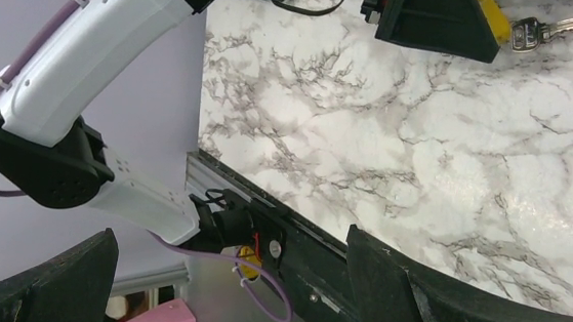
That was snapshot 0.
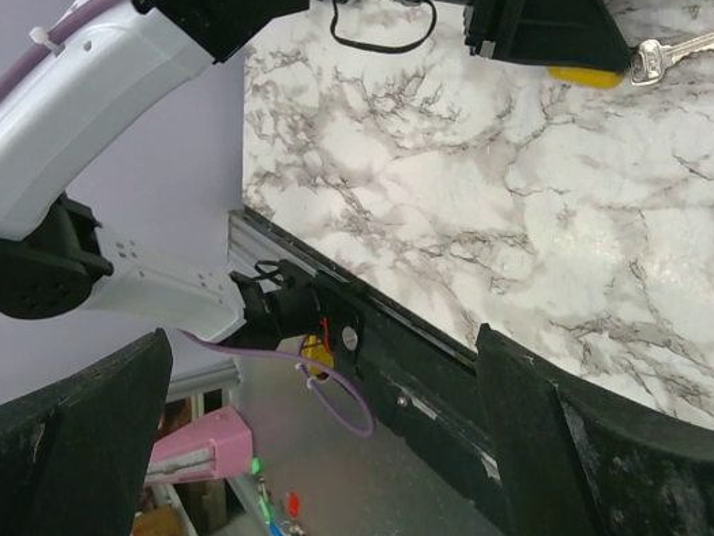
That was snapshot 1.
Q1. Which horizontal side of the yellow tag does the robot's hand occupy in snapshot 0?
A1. Left

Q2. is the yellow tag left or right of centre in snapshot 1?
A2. Right

